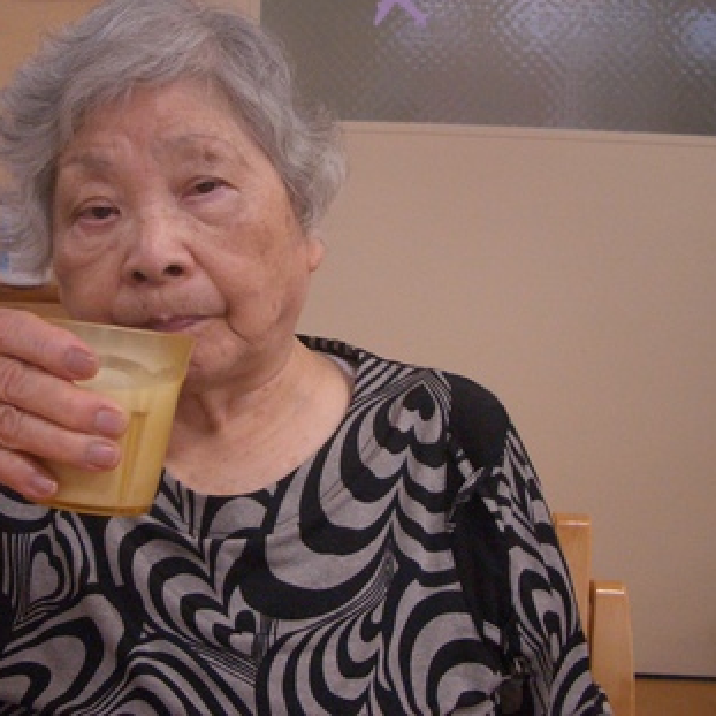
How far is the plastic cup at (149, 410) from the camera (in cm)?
50.5
